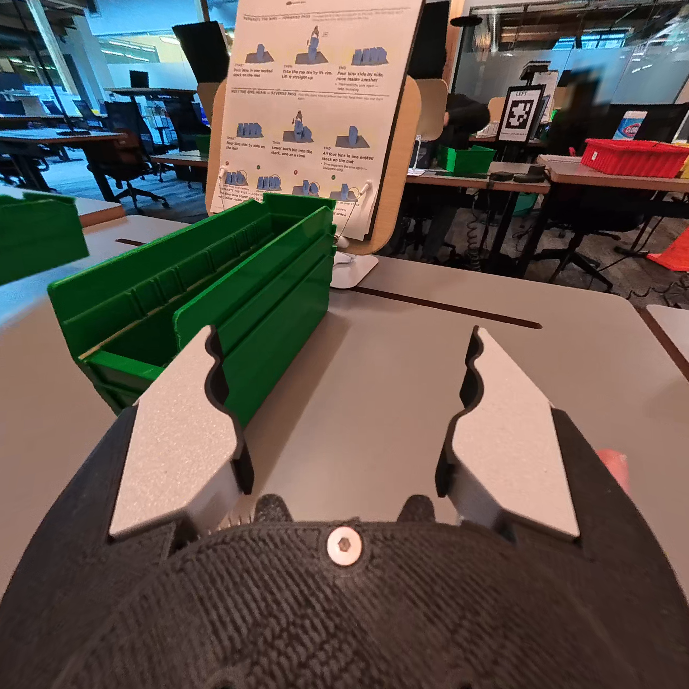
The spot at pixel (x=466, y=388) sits 10.2 centimeters from the camera.
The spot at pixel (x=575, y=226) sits 182.1 centimeters from the camera.
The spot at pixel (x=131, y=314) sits 24.1 centimeters from the camera.
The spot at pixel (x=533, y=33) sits 465.9 centimeters from the camera.
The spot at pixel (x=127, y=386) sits 21.5 centimeters from the camera.
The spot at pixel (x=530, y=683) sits 3.7 centimeters from the camera.
